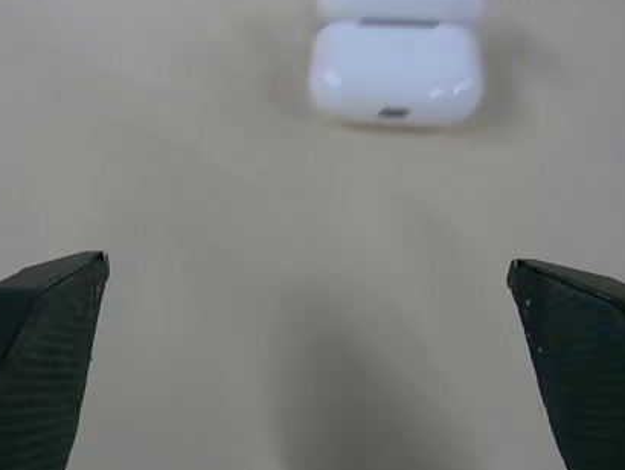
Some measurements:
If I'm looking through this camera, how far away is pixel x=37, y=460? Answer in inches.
2.7 inches
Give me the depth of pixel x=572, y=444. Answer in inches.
3.3 inches
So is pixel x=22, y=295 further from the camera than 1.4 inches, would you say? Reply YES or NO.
YES
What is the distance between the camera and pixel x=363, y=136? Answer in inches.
7.5 inches
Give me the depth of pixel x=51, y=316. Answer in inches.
2.9 inches
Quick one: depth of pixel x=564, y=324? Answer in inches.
3.4 inches
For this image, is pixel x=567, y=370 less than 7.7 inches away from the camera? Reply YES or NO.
YES
